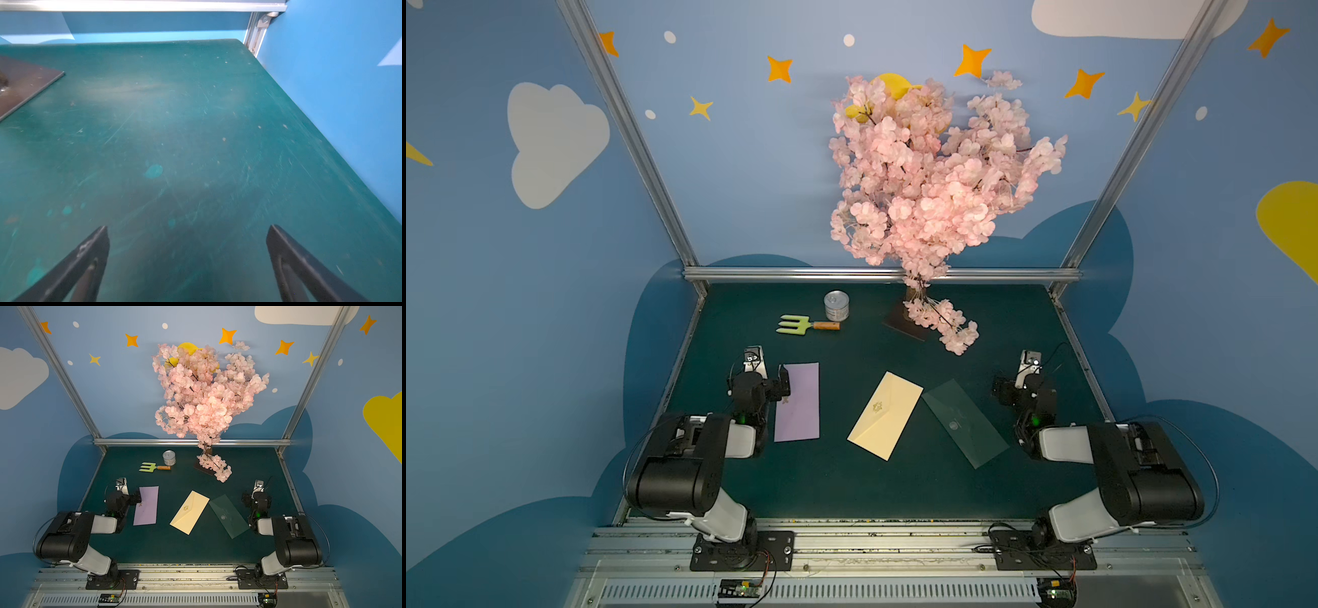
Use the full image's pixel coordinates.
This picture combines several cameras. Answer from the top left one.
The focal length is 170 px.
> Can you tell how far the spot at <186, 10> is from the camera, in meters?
0.321 m, roughly.
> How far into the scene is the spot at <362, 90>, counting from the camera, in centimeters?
The depth is 24.3 cm.
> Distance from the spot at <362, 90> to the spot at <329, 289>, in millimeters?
roughly 274 mm
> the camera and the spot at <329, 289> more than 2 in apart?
Yep
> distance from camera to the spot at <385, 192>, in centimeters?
About 23.8 cm.
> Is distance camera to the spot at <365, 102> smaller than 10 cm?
Nope
